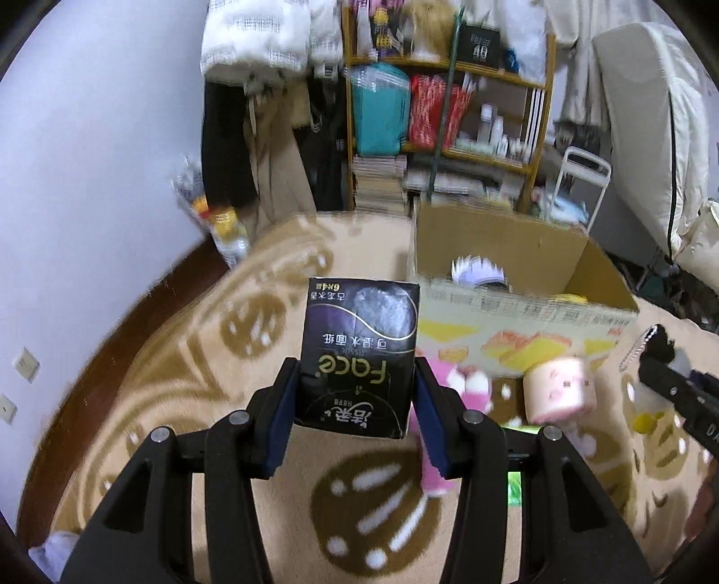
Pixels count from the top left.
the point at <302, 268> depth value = 38cm.
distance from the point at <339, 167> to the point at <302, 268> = 78cm.
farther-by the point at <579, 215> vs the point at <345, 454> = 50cm.
